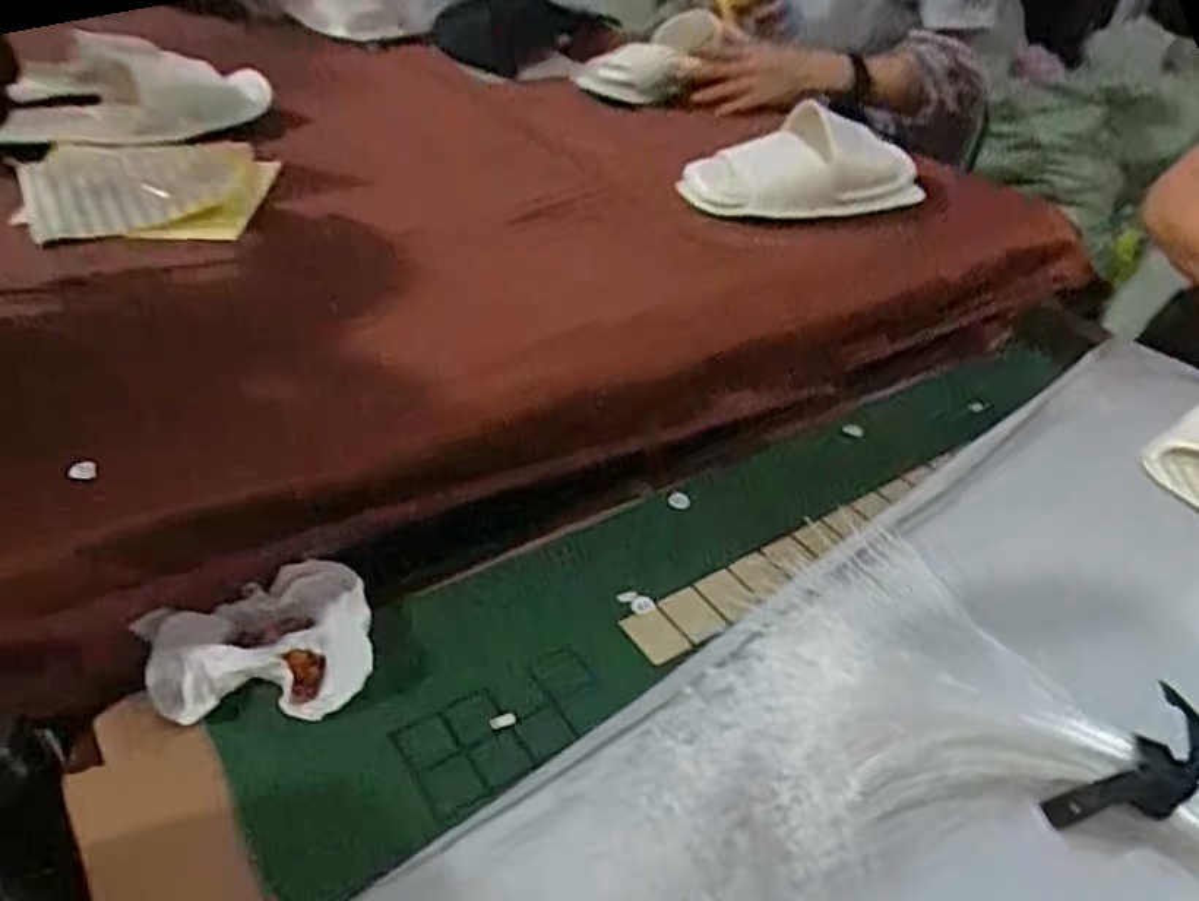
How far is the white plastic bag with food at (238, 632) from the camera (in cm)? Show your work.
Edge pixels: (144, 682), (371, 626)
Real size across the line of sight: about 12.9 cm
Size in pixels = sqrt((371 - 144)^2 + (682 - 626)^2) = 234 px
Focal length: about 850 px
Depth = focal length * real size / size in pixels = 850 * 12.9 / 234 = 46.9 cm
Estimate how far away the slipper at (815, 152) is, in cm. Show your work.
Edge pixels: (675, 183), (916, 167)
Real size across the line of sight: about 22.3 cm
Size in pixels = sqrt((916 - 675)^2 + (183 - 167)^2) = 242 px
Depth = focal length * real size / size in pixels = 850 * 22.3 / 242 = 78.3 cm
